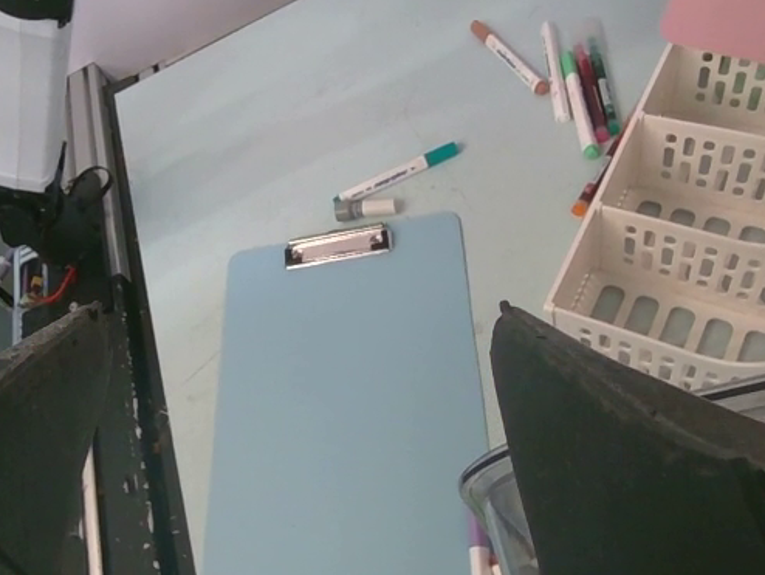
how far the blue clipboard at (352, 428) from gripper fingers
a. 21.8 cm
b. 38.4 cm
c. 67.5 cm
b
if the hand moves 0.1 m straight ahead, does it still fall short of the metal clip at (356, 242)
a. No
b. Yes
b
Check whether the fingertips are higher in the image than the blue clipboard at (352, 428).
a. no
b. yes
b
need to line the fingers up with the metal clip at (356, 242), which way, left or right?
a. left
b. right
b
